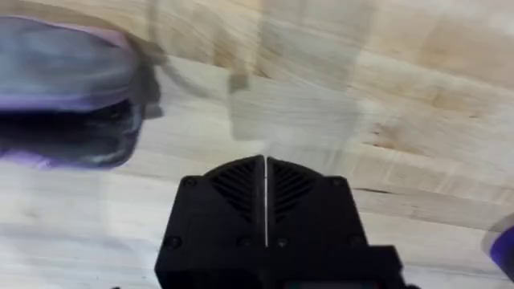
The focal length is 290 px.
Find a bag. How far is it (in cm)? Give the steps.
Pixel: (72, 117)
Edges: (71, 25), (71, 165)
Apparent size = 165 - 25 = 140 px
Real size: about 10.0 cm
Distance = focal length * real size / apparent size = 290 * 10.0 / 140 = 20.7 cm
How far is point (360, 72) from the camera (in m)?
0.276
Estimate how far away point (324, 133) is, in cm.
30.7
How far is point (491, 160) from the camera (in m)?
0.347
